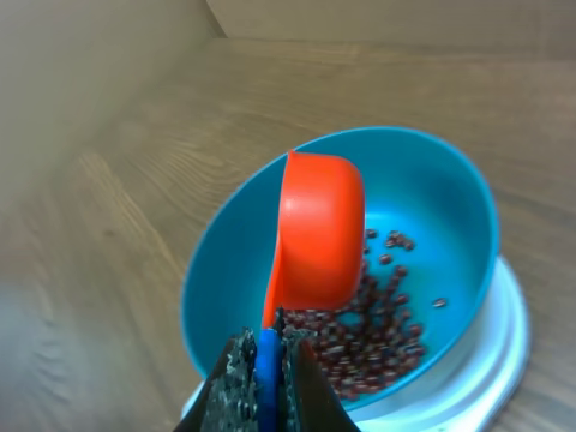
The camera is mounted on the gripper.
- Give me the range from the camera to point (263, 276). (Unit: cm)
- Approximately 27.0 centimeters.
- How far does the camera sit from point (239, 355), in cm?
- It's 7.7 centimeters away.
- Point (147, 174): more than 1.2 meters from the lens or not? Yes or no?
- no
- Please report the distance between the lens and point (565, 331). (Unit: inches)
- Roughly 8.4 inches.
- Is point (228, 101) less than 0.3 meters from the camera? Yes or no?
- no
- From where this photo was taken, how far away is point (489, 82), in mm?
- Roughly 372 millimeters.
